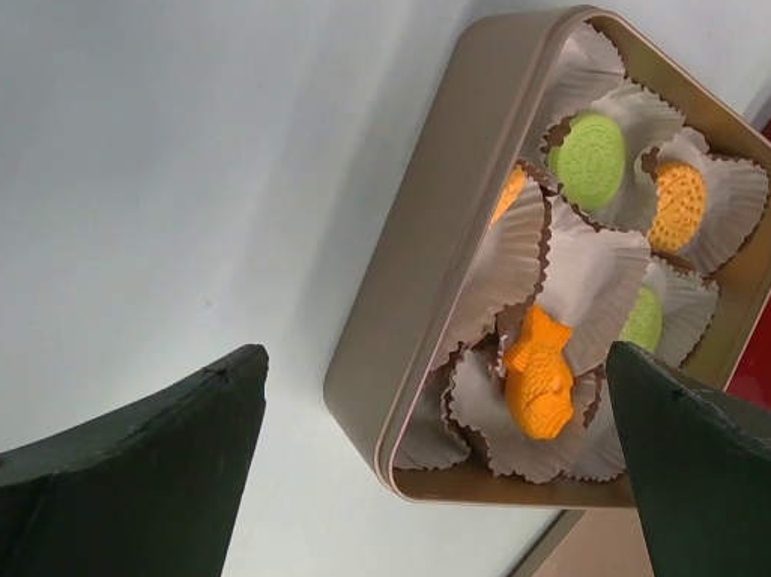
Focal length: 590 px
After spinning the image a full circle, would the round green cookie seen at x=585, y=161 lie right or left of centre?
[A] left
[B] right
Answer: B
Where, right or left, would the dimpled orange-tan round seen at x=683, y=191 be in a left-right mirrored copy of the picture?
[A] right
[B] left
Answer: B
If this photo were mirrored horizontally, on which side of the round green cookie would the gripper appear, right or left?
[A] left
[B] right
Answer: B
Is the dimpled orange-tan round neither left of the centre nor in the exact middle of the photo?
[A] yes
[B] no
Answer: A
